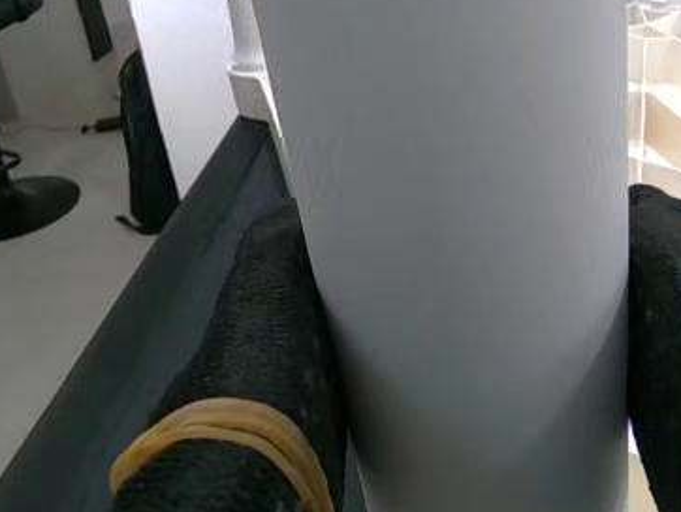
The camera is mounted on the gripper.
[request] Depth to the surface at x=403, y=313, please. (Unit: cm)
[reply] Around 7.1 centimeters.
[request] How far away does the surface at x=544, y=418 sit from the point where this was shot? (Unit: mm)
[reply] Around 75 millimeters.
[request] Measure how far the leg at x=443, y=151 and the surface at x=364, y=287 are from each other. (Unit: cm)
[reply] Around 1.6 centimeters.
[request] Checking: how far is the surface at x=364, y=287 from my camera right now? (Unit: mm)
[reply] Around 71 millimeters.
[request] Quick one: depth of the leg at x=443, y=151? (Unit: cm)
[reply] Around 6.3 centimeters.
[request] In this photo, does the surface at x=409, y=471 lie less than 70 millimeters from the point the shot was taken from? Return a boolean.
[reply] False
